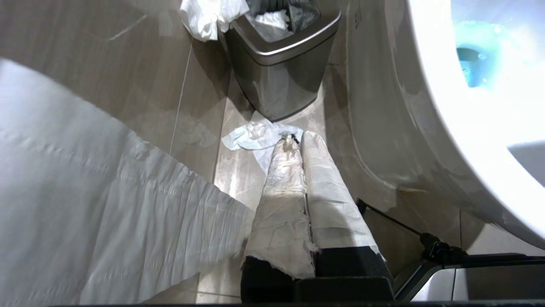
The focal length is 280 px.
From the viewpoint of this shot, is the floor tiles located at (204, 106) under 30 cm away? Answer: No.
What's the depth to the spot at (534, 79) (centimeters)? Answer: 45.3
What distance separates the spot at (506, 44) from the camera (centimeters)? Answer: 48.3
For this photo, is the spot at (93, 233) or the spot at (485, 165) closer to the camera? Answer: spot at (93, 233)
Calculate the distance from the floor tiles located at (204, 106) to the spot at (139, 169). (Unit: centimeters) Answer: 44.6
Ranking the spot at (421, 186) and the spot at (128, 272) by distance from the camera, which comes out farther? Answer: spot at (421, 186)
